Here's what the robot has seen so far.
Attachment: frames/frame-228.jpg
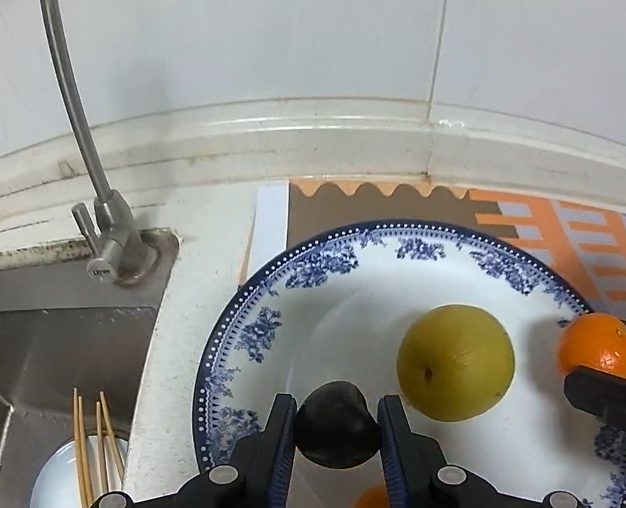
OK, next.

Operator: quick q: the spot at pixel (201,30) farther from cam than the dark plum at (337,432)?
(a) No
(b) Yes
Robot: (b) Yes
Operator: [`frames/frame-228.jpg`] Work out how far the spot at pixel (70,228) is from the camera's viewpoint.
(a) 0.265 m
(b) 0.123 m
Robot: (a) 0.265 m
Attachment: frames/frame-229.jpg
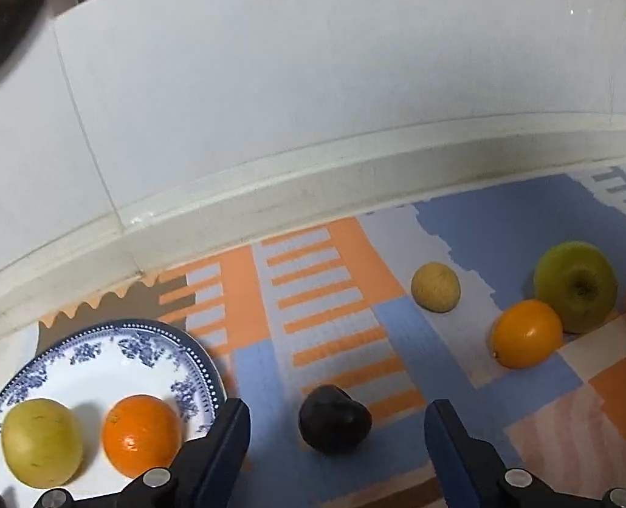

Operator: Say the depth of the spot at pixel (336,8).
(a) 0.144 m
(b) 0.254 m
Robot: (b) 0.254 m
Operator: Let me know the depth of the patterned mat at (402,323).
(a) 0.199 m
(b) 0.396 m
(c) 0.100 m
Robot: (a) 0.199 m
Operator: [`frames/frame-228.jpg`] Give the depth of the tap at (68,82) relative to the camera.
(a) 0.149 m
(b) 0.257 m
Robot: (a) 0.149 m
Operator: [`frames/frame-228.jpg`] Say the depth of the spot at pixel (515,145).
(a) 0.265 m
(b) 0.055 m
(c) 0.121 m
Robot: (a) 0.265 m
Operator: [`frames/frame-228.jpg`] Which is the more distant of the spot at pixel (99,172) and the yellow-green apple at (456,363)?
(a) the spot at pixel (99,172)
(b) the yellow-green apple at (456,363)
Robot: (a) the spot at pixel (99,172)
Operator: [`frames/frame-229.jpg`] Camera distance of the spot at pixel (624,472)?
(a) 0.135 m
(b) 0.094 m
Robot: (b) 0.094 m
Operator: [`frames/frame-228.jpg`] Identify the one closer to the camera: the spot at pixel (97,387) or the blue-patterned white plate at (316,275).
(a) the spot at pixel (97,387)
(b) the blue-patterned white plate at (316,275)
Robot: (b) the blue-patterned white plate at (316,275)
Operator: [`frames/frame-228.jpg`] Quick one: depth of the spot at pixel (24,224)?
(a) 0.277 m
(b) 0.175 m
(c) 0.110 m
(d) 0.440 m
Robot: (a) 0.277 m
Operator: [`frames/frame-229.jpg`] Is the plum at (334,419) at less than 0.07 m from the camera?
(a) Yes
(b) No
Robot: (b) No
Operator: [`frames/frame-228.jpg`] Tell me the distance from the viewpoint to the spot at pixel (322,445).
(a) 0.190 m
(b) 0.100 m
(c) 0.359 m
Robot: (b) 0.100 m
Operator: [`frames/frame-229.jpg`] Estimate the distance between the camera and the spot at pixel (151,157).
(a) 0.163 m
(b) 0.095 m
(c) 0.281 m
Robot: (c) 0.281 m
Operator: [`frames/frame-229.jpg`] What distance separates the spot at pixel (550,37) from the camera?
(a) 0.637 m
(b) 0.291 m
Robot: (b) 0.291 m
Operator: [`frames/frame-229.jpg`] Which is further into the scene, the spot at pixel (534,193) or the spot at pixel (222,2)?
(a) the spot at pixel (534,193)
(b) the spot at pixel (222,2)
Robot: (a) the spot at pixel (534,193)
